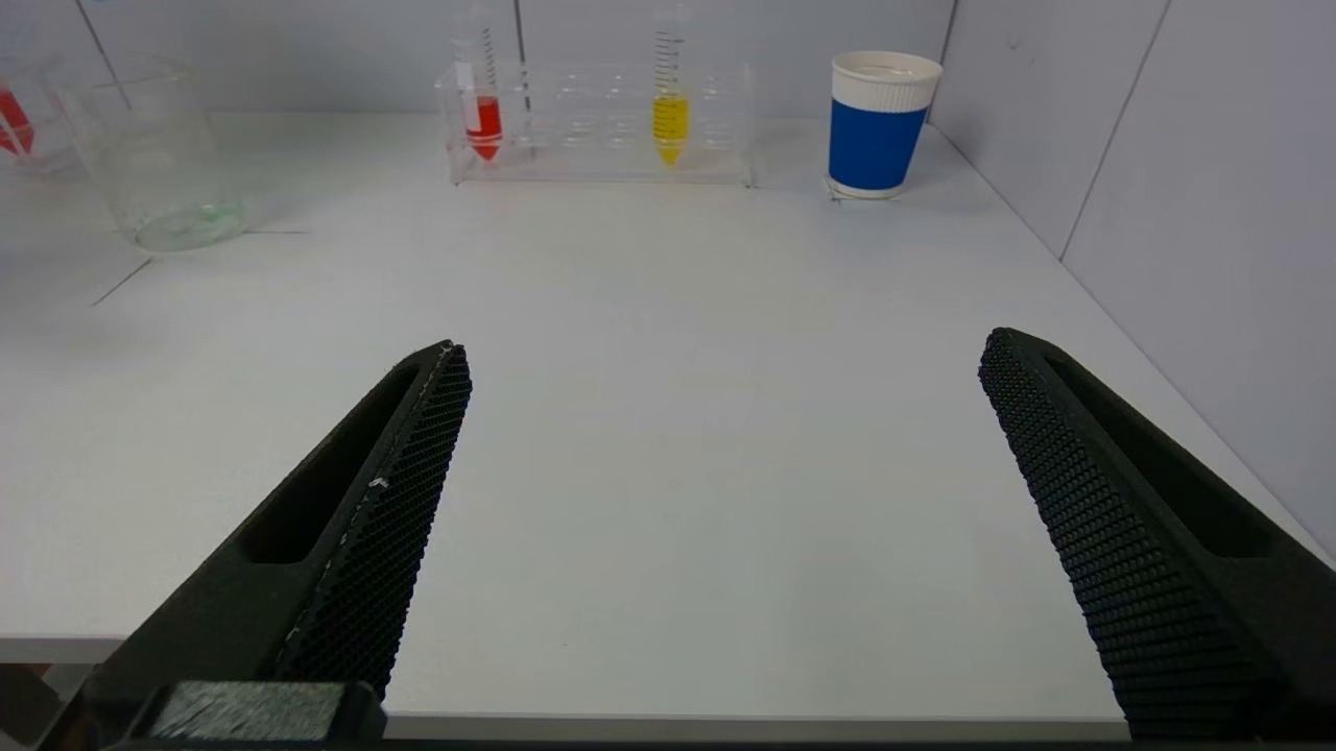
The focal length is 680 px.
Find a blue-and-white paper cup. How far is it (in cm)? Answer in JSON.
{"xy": [883, 87], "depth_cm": 46.1}
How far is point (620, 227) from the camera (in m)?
0.479
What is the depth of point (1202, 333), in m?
0.332
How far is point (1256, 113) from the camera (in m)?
0.302
